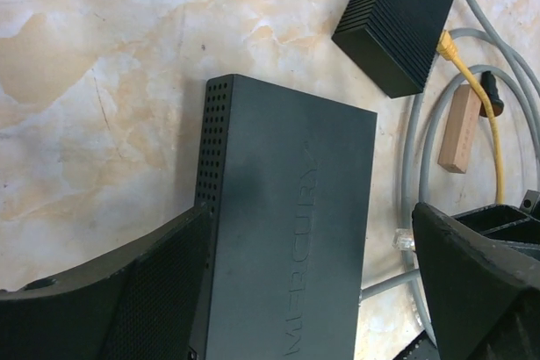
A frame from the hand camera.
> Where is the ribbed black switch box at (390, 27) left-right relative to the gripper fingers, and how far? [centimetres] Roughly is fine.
5 centimetres right
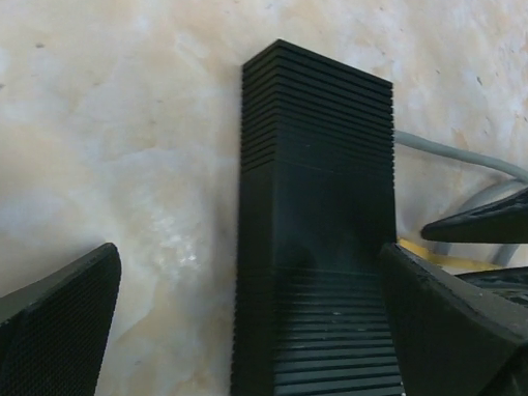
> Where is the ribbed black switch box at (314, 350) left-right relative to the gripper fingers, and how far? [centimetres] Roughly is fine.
2 centimetres right
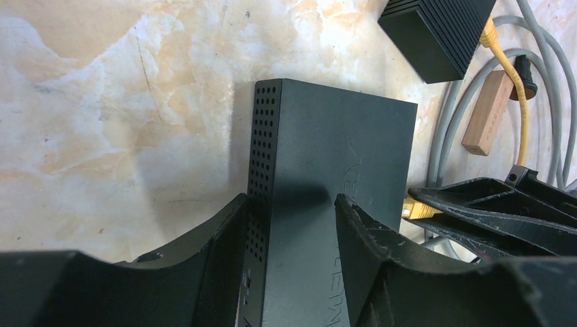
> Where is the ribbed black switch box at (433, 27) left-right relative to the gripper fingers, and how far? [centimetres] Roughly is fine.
8 centimetres right
